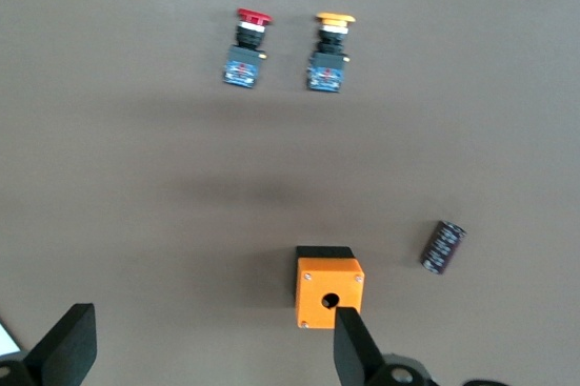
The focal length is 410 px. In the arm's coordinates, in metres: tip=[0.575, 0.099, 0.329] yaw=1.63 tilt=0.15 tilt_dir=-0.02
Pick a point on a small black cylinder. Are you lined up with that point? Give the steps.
Small black cylinder: pixel (447, 236)
Going straight down, the gripper lands at: (236, 146)
Gap right in the picture ≈ 0.258 m
Gap up in the picture ≈ -0.112 m
Picture right, in the arm's axes = (cos(yaw), sin(yaw)) = (cos(1.63), sin(1.63)) = (-0.059, 0.998)
Picture up, in the arm's axes = (-sin(yaw), cos(yaw)) = (-0.998, -0.059)
Move = gap right × picture right + gap up × picture up = 0.258 × (-0.059, 0.998) + (-0.112) × (-0.998, -0.059) = (0.097, 0.264) m
Goal = tip + move = (0.575, 0.099) + (0.097, 0.264) = (0.672, 0.363) m
Distance to move = √(0.097² + 0.264²) = 0.281 m
Lined up (within 0.02 m)? 0.281 ≥ 0.02, so no
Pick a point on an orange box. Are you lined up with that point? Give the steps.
Orange box: pixel (331, 282)
Going straight down, the gripper lands at: (236, 146)
Gap right in the picture ≈ 0.107 m
Gap up in the picture ≈ -0.152 m
Picture right, in the arm's axes = (cos(yaw), sin(yaw)) = (cos(1.63), sin(1.63)) = (-0.059, 0.998)
Picture up, in the arm's axes = (-sin(yaw), cos(yaw)) = (-0.998, -0.059)
Move = gap right × picture right + gap up × picture up = 0.107 × (-0.059, 0.998) + (-0.152) × (-0.998, -0.059) = (0.145, 0.116) m
Goal = tip + move = (0.575, 0.099) + (0.145, 0.116) = (0.720, 0.215) m
Distance to move = √(0.145² + 0.116²) = 0.186 m
Lined up (within 0.02 m)? 0.186 ≥ 0.02, so no
